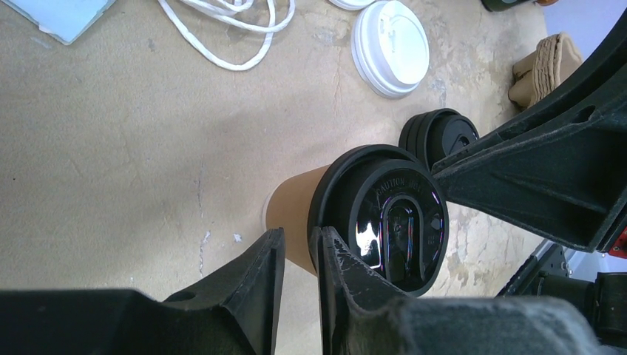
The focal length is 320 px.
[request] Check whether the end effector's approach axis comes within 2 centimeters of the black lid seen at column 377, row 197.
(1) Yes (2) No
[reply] (2) No
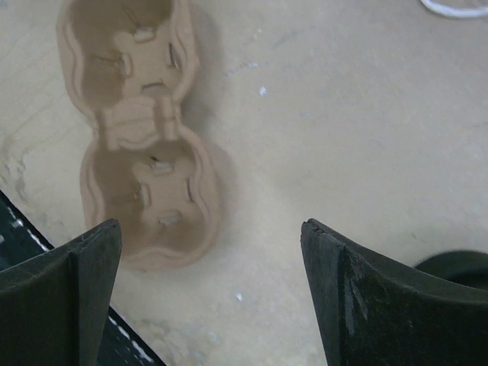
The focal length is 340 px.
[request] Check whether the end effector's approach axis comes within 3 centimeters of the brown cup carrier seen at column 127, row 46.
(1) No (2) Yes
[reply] (1) No
